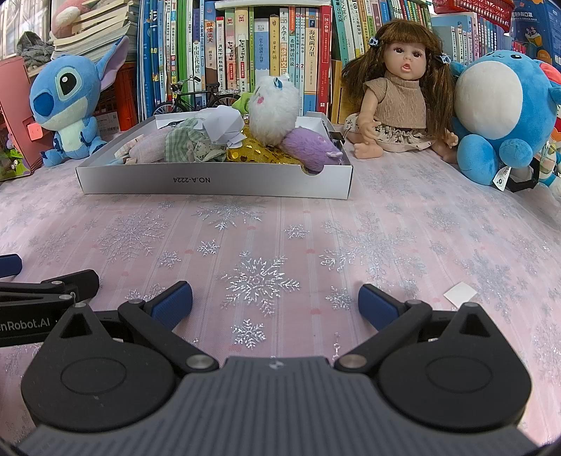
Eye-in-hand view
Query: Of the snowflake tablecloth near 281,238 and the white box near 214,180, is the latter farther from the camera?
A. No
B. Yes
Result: B.
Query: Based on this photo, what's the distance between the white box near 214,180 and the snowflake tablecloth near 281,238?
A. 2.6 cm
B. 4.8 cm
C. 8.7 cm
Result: C.
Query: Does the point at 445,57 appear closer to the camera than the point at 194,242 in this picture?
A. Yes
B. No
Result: B.
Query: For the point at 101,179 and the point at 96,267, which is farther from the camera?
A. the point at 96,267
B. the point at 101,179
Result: B.
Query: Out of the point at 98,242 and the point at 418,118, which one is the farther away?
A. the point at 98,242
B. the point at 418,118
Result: B.
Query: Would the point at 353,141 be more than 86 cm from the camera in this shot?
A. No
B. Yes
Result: A.
